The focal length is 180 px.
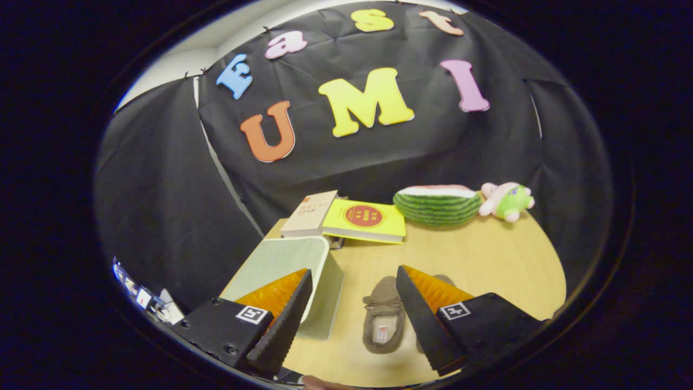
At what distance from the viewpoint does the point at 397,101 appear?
2.036 feet

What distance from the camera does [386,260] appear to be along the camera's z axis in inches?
19.65

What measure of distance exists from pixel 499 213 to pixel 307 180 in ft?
2.761

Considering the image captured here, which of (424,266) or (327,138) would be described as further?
(327,138)

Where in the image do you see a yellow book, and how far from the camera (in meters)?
(366, 219), 0.593 meters

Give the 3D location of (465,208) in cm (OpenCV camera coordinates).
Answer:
(35.0, 2.1, 46.9)

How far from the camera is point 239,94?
2.253 ft

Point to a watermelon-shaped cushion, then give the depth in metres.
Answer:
(436,206), 0.495 metres

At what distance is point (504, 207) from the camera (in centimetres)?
41.3

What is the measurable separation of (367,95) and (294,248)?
73.0cm

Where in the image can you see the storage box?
[295, 260]

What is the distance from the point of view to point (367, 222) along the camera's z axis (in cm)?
58.0

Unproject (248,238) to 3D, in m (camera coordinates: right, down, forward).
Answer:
(-0.672, 0.269, 0.991)

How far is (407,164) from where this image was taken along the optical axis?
0.740m

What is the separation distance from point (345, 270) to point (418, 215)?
307 millimetres

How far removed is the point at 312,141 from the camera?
765mm

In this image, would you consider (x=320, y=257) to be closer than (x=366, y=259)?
Yes

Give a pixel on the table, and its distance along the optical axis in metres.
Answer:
(487,254), 0.374 metres

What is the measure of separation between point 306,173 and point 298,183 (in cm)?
8.1

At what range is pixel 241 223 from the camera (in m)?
0.962

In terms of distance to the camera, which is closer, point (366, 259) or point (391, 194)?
point (366, 259)

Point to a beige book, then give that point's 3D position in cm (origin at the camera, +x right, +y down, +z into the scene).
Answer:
(310, 214), at (-15.8, 5.1, 65.5)
